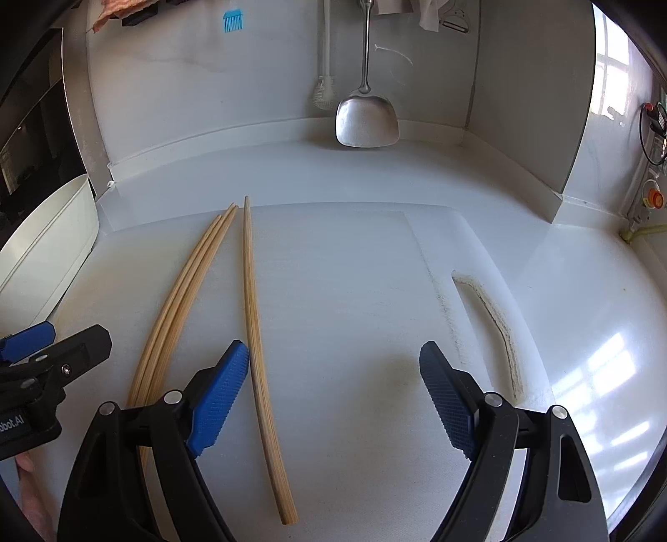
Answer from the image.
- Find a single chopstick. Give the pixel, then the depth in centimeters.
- [257, 333], 13.2cm
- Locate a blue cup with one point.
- Not found.
